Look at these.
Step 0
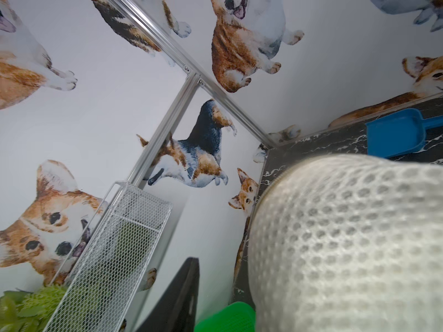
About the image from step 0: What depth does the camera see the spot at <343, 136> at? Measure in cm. About 55.7cm from the camera.
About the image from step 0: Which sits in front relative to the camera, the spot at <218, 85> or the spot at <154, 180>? The spot at <154, 180> is in front.
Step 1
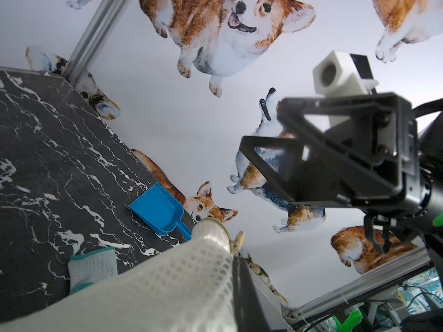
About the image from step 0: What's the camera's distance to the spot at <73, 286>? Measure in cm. Its depth is about 30.1cm.
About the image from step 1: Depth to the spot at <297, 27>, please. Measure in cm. 43.4cm.
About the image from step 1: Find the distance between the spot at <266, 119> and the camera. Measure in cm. It's about 51.4cm away.
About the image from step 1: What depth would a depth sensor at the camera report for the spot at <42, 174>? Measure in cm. Estimated at 35.5cm.
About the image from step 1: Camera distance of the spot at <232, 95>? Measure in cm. About 51.6cm.
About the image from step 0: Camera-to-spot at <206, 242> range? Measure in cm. About 59.9cm.
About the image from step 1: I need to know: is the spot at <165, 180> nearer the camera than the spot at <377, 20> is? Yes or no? no
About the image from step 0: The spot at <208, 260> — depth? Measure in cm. 58.8cm or so.
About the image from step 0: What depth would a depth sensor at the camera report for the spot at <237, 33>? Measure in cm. 52.3cm.
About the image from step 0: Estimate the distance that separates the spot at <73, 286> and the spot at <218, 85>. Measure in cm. Around 64.2cm.
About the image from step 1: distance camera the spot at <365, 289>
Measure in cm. Its depth is about 55.0cm.
